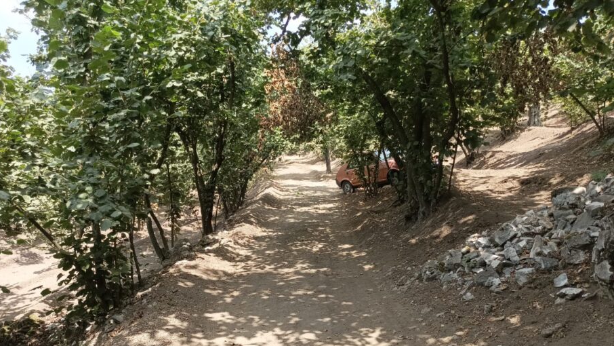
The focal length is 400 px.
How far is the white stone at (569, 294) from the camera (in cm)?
401.6
